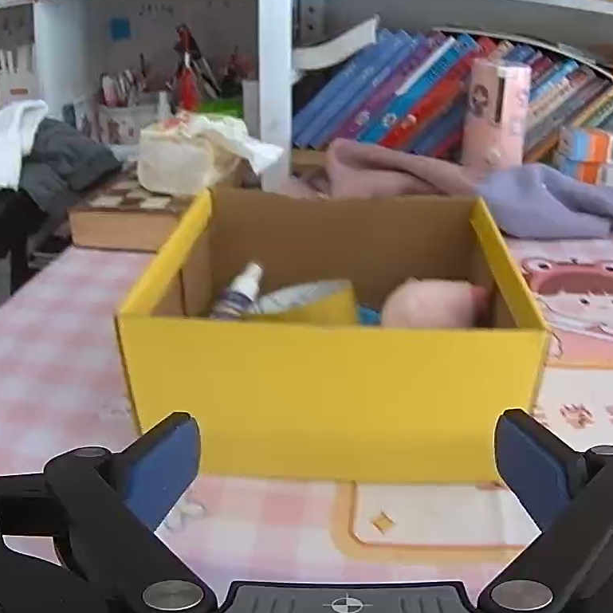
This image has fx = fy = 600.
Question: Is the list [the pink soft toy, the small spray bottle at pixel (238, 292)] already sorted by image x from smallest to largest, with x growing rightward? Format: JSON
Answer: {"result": "no"}

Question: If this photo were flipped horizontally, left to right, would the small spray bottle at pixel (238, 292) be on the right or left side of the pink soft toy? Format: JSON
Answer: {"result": "right"}

